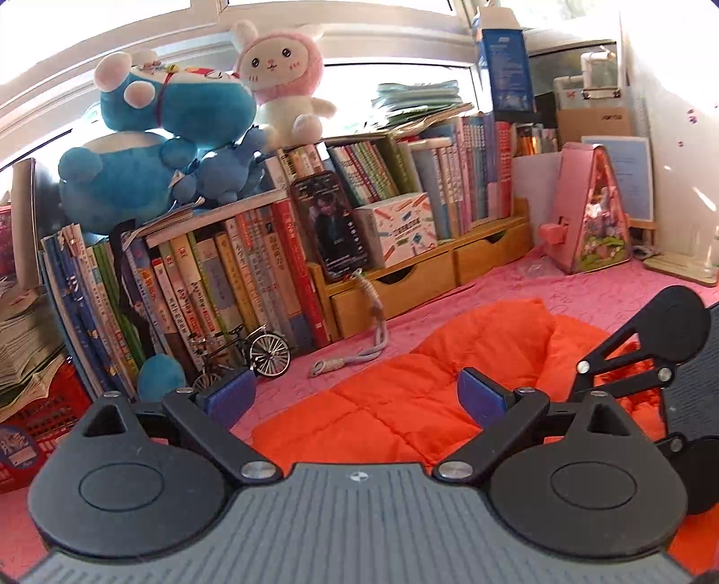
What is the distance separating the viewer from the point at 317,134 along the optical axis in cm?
47.1

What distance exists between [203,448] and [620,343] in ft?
0.62

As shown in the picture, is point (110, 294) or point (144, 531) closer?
point (144, 531)

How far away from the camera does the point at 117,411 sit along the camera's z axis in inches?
2.88

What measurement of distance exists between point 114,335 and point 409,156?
0.53 metres

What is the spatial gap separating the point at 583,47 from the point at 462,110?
398mm

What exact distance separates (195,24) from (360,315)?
59.4 centimetres

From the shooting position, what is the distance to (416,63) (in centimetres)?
67.8

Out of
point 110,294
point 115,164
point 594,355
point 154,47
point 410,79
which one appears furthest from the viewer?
point 410,79

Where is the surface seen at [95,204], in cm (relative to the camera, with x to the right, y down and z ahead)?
(-31.8, -10.4, 30.3)

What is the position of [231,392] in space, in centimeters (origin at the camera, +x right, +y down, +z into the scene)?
(-4.6, 3.7, 11.2)

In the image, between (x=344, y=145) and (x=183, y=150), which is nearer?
(x=183, y=150)

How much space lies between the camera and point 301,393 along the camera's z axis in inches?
15.90

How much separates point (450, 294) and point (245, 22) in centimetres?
61.8

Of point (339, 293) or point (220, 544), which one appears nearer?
point (220, 544)

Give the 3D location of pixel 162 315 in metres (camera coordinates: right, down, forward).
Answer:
(-0.258, 0.032, 0.387)

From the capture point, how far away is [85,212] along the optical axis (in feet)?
0.99

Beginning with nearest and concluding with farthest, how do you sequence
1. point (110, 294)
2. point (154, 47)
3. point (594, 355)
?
point (594, 355)
point (110, 294)
point (154, 47)

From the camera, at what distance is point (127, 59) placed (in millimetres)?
259

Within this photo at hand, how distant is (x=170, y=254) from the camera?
385 mm

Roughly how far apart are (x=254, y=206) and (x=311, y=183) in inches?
4.17

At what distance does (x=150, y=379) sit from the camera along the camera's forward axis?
13.31 inches

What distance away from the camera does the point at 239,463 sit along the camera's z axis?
6.0cm
